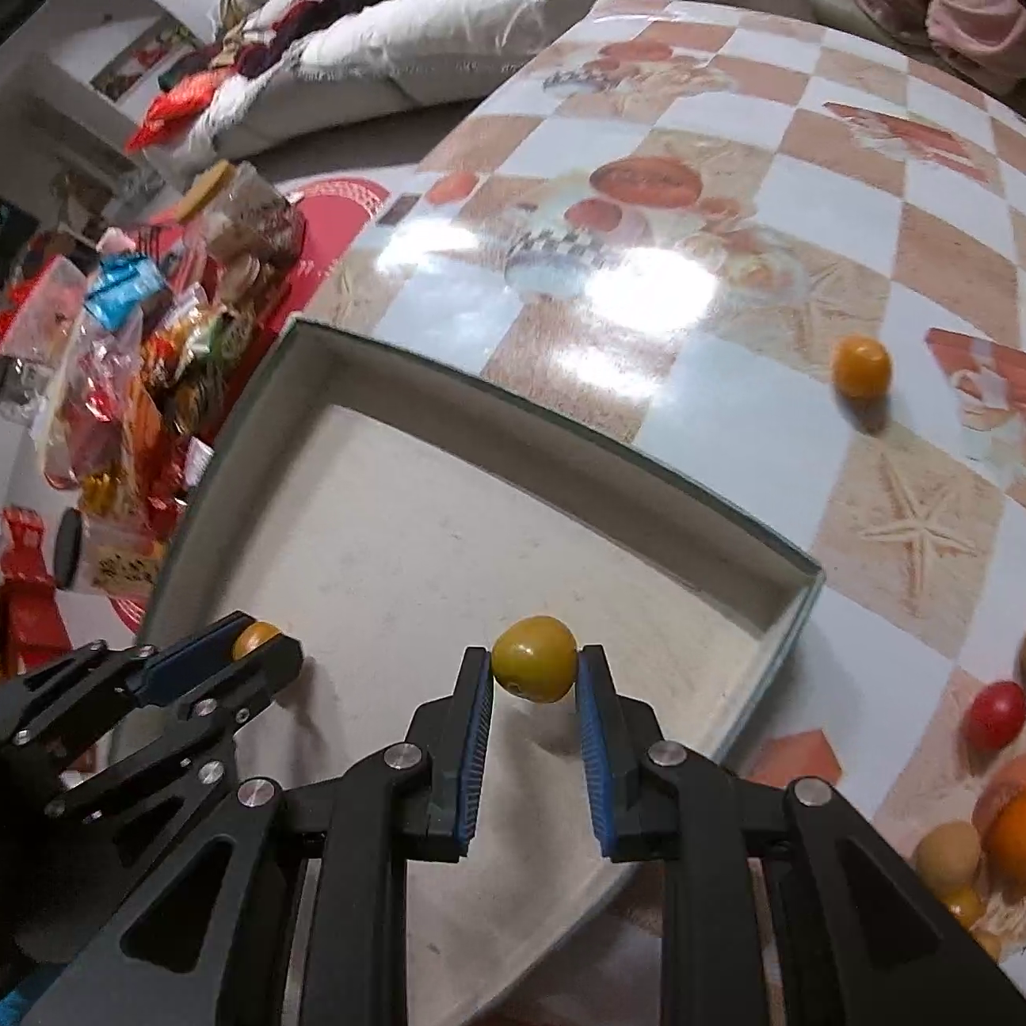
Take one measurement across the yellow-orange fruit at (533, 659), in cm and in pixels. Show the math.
Real size ≈ 2.1 cm
Opposite edges: (533, 616), (533, 702)
Size in pixels = 702 - 616 = 86 px
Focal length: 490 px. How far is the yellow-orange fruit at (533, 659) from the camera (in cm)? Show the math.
Depth = focal length × real size / size in pixels = 490 × 2.1 / 86 = 12.0 cm
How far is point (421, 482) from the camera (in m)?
0.173
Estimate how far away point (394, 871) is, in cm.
5.2
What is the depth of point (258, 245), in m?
0.493
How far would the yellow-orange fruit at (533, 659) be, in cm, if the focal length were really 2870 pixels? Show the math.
Depth = focal length × real size / size in pixels = 2870 × 2.1 / 86 = 70.1 cm
